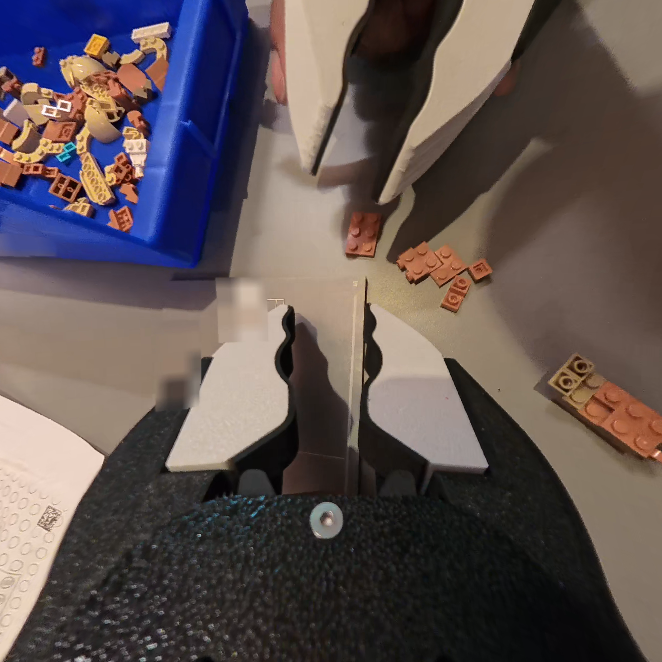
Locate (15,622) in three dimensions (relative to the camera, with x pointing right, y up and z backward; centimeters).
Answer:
(-17.3, -16.0, -15.3)

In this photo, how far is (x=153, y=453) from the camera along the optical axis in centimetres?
6.4

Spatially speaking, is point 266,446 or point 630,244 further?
point 630,244

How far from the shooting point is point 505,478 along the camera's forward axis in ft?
0.195

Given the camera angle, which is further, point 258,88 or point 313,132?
point 258,88

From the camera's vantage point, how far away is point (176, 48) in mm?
134

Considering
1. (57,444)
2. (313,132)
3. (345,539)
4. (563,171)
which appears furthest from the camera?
(57,444)

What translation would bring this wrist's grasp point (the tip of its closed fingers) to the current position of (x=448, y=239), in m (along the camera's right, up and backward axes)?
(0.061, 0.036, 0.000)

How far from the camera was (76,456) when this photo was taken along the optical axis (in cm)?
17.3

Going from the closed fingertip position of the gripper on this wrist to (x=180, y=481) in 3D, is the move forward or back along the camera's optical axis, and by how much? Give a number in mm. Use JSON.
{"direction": "back", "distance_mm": 84}

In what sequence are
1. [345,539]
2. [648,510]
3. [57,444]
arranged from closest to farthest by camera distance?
[345,539] < [648,510] < [57,444]

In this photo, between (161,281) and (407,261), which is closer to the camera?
(407,261)

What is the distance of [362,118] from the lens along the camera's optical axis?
0.537 feet

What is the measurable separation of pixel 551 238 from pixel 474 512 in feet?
0.443

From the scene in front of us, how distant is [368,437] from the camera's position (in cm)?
7.1

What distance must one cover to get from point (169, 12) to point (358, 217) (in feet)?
0.716

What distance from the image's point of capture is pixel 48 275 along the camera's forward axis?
206 mm

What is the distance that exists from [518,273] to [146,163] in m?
0.182

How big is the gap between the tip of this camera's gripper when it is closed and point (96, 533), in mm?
112

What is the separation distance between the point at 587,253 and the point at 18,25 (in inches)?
17.21

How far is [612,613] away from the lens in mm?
42

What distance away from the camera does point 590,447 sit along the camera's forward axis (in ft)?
0.384

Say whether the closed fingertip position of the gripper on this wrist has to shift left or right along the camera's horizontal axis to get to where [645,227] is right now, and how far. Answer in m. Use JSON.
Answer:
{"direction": "right", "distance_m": 0.140}

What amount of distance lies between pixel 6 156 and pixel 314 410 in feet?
1.026

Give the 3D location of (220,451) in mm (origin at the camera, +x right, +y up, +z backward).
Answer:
(-26, -28, -64)

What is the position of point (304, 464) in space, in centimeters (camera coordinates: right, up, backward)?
(-1.4, -6.8, -14.1)

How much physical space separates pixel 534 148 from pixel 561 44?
58 millimetres
